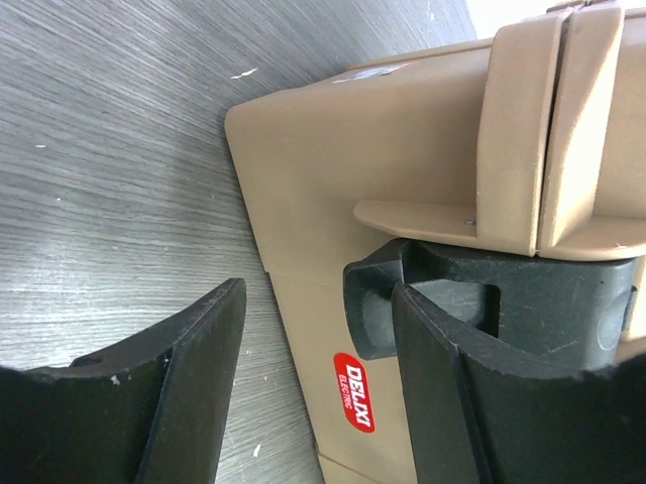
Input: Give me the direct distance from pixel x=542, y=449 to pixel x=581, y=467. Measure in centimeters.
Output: Close to 0.8 cm.
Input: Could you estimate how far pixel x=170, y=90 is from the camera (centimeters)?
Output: 20.2 cm from the camera.
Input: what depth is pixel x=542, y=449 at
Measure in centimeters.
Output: Somewhere near 5.5 cm.
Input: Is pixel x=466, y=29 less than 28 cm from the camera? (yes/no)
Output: No.
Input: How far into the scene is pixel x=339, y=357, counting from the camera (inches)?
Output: Roughly 10.5 in.
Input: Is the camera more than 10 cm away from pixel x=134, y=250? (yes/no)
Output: Yes.
